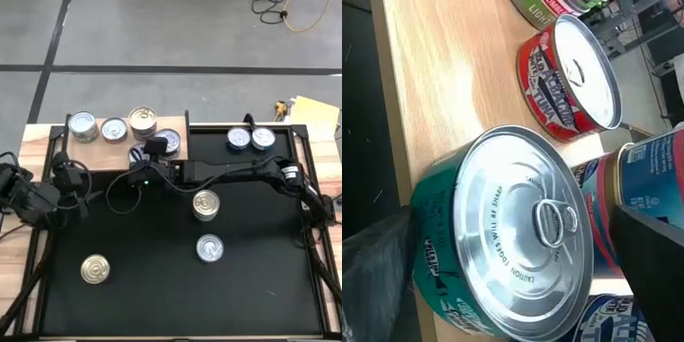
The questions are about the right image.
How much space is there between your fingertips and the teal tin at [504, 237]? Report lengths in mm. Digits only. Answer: 10
